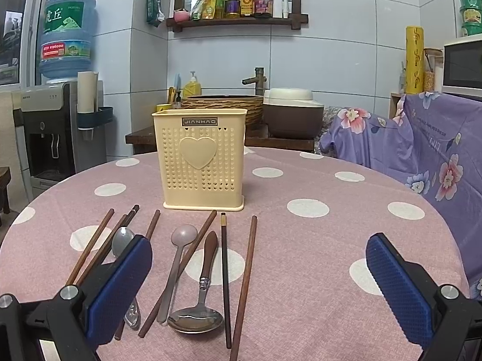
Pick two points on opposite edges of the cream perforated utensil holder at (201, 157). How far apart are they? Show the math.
True size ≈ 13.1 cm
Edge pixels: (159, 158), (243, 160)
Apparent size = √((243 − 159)² + (160 − 158)²) = 84 px
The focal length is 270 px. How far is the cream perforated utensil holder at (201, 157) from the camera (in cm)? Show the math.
Depth = focal length × true size / apparent size = 270 × 13.1 / 84 = 42.1 cm
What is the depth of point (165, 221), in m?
0.377
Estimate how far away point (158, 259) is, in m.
0.286
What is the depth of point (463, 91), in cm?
79.1
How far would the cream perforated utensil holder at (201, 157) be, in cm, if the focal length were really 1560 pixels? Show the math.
Depth = focal length × true size / apparent size = 1560 × 13.1 / 84 = 243.3 cm
